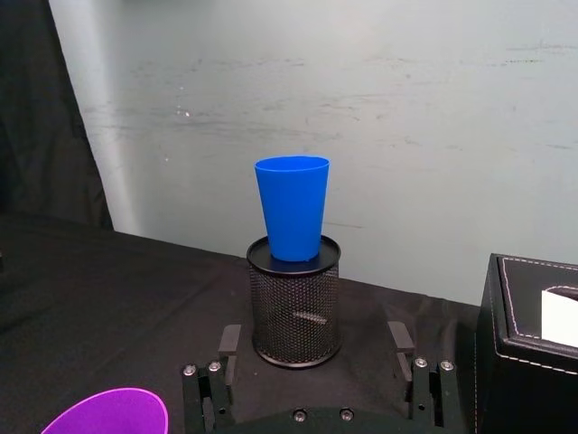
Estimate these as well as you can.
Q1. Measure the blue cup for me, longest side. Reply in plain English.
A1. I'd guess 0.096 meters.

